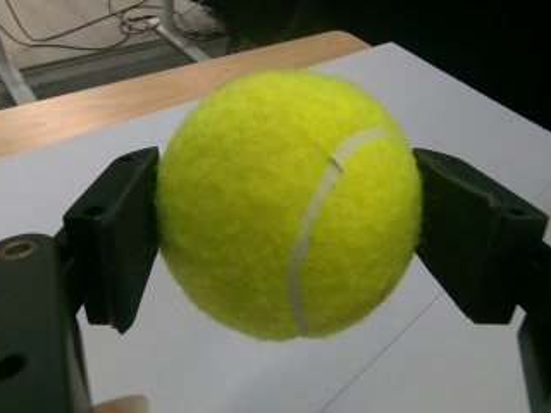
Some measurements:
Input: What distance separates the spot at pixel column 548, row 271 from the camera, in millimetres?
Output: Looking through the camera, the spot at pixel column 548, row 271 is about 72 mm away.
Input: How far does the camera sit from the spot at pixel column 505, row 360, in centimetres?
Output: The distance from the camera to the spot at pixel column 505, row 360 is 26.1 cm.
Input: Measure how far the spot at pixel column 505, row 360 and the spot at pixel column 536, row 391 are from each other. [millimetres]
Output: The estimated distance from the spot at pixel column 536, row 391 to the spot at pixel column 505, row 360 is 233 mm.
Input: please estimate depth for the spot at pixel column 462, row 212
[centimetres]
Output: The spot at pixel column 462, row 212 lies at roughly 8.4 cm from the camera.
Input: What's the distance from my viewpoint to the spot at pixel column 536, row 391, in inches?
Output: The spot at pixel column 536, row 391 lies at roughly 2.7 in from the camera.
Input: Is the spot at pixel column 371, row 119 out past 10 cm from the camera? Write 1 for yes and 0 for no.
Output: 0
